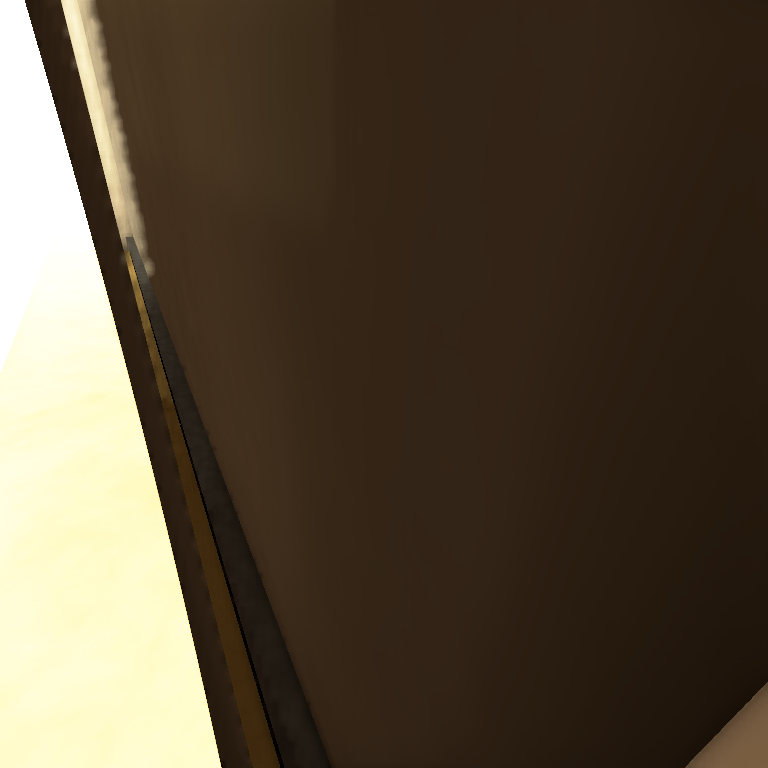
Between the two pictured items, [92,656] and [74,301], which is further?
[74,301]

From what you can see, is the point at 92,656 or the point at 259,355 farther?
the point at 92,656

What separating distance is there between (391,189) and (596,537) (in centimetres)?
14.5

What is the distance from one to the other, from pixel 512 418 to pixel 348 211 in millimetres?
132

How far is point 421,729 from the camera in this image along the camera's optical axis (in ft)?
0.890

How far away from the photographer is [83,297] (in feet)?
8.746

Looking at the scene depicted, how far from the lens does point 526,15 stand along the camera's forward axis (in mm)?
104

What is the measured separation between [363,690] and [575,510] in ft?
1.150

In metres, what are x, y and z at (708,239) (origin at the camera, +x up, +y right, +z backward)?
(0.028, 0.064, -0.082)

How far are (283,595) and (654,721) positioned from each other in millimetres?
637

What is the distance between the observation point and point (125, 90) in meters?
1.152

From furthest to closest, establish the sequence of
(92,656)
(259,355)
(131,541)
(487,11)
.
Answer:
(131,541), (92,656), (259,355), (487,11)

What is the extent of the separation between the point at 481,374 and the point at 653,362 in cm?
5.8

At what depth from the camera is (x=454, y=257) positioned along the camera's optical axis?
14.6 cm

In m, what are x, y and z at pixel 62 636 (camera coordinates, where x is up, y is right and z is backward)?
(-0.529, -0.674, -0.873)

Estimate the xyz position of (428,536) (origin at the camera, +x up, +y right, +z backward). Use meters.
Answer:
(-0.076, 0.022, -0.207)

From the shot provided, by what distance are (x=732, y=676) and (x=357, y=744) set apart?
476 mm

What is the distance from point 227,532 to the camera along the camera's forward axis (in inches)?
38.54

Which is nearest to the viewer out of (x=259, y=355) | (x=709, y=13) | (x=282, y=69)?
(x=709, y=13)

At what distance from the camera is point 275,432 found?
0.454m

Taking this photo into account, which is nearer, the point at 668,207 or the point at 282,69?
the point at 668,207

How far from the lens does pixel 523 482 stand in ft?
0.462

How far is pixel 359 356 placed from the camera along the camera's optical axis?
0.230 metres
